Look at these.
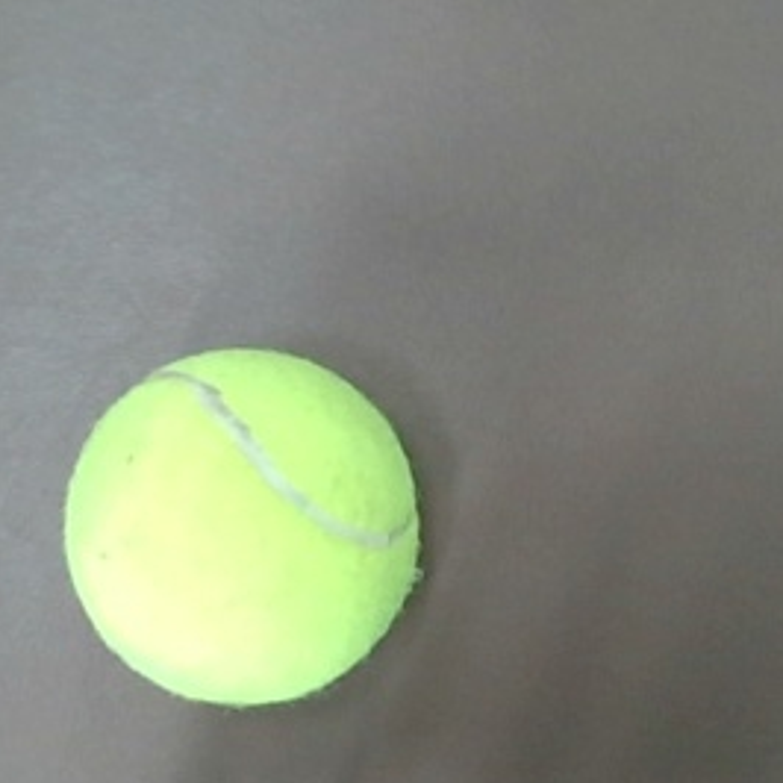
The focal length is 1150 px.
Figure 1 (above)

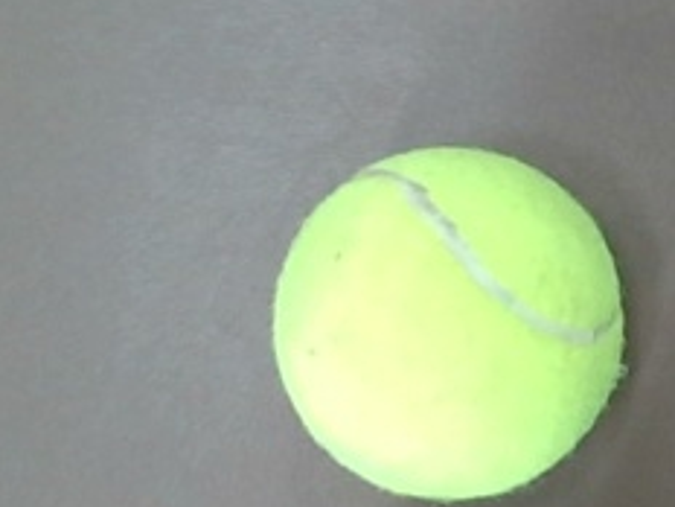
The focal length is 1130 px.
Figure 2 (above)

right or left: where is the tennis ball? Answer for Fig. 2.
right
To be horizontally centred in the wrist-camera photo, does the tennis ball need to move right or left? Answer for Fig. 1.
right
